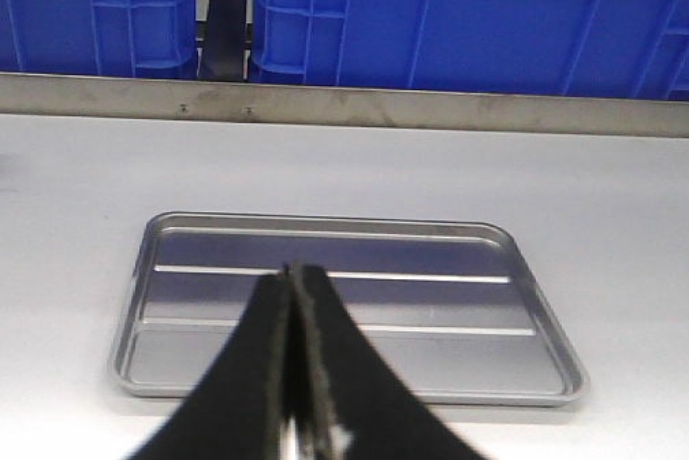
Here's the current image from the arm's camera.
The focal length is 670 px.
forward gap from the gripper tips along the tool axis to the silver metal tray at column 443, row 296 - 0.242 metres
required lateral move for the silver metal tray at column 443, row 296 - right
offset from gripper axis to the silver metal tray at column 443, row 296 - 0.091 metres right, then 0.156 metres down
